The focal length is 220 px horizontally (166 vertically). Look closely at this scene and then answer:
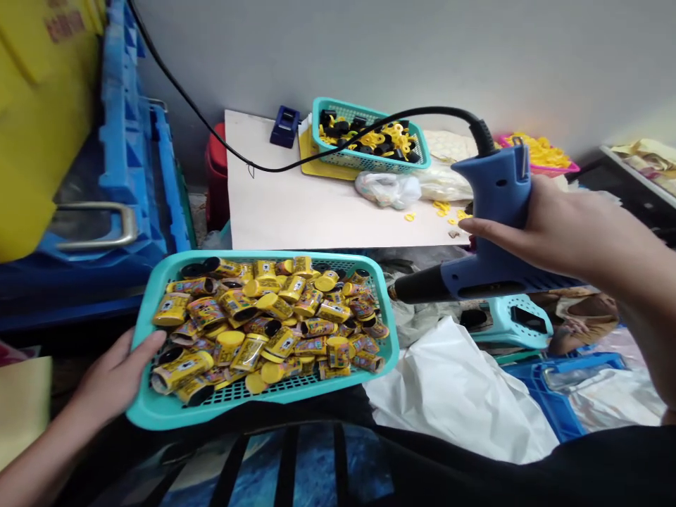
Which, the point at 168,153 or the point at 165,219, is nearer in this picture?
the point at 165,219

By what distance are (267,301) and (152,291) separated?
5.53 inches

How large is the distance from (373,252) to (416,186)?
348mm

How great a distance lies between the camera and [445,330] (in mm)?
651

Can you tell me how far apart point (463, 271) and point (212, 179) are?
0.708 metres

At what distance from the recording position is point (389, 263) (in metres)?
0.822

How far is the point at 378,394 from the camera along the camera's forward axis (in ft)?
1.815

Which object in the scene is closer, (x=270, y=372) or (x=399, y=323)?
(x=270, y=372)

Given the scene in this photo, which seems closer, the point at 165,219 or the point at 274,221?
the point at 165,219

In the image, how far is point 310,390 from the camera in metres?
0.296

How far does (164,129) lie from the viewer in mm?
531

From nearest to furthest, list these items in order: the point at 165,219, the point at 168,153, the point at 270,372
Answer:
the point at 270,372 < the point at 165,219 < the point at 168,153

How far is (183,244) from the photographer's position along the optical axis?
16.16 inches

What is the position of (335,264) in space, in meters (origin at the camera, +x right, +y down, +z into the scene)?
(-0.003, 0.030, 0.429)

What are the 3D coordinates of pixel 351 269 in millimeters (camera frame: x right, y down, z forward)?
(28, 43, 435)

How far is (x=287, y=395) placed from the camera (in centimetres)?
28.2

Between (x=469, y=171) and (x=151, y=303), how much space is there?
1.269ft

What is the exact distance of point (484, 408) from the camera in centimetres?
48.7

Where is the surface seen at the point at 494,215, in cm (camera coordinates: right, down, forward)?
(13.7, -4.4, 19.0)

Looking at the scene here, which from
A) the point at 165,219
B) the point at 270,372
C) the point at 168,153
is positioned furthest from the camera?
the point at 168,153

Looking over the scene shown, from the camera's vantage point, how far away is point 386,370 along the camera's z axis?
34.6 cm

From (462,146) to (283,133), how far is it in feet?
2.168

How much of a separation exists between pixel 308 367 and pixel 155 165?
1.977 ft
